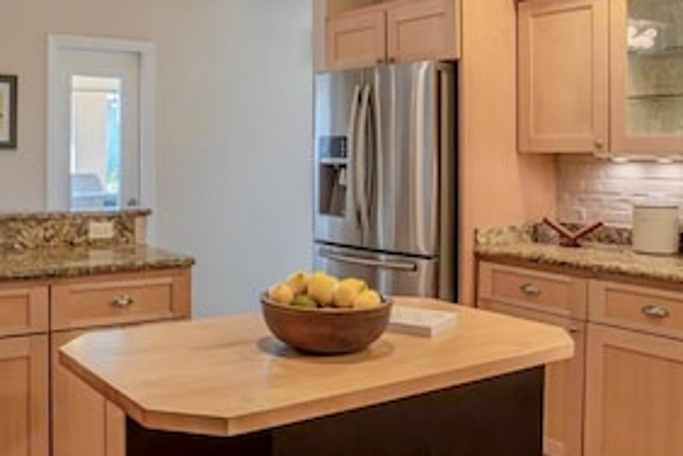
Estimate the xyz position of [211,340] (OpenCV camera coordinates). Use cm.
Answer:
(-32, 26, 177)

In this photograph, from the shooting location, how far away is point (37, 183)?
421cm

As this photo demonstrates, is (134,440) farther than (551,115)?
No

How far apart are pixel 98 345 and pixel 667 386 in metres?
2.26

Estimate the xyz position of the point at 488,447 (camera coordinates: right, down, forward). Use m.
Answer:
(0.32, 0.49, 1.85)

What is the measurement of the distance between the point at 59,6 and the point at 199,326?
10.2 ft

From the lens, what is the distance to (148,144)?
4743 millimetres

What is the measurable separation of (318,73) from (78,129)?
1.61 meters

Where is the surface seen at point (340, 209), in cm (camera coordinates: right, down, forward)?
(-3, -11, 407)

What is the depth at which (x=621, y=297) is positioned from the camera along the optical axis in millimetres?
3207

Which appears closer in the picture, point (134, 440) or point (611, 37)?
point (134, 440)

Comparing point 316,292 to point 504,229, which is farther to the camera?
point 504,229

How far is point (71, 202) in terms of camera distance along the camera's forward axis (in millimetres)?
4537

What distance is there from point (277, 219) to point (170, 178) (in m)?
0.94

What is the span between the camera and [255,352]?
1690 millimetres

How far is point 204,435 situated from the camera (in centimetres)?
142

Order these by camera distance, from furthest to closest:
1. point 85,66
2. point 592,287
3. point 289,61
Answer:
point 289,61
point 85,66
point 592,287

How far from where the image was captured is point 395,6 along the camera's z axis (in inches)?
151

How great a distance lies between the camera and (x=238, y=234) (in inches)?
208

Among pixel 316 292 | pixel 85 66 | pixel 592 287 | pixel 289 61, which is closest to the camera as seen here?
pixel 316 292

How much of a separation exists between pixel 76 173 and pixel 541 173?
2.75 metres

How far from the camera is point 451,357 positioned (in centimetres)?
173

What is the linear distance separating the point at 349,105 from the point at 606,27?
4.03 feet
